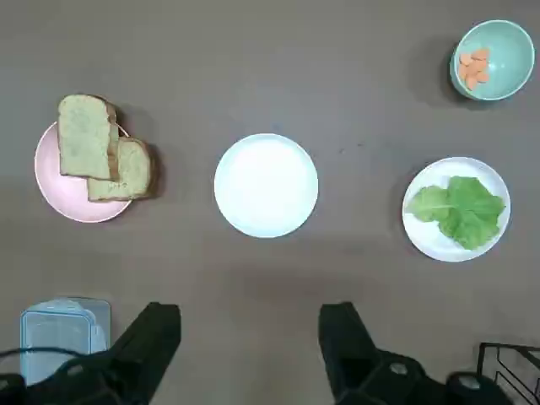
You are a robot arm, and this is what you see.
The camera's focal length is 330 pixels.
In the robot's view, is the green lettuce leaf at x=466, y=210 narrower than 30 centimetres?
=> yes
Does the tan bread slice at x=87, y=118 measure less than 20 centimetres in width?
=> yes
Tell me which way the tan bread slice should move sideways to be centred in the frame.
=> right
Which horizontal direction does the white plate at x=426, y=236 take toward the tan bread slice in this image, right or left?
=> left
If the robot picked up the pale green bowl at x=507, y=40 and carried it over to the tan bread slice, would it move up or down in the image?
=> down
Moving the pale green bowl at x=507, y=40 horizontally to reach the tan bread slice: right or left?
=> left
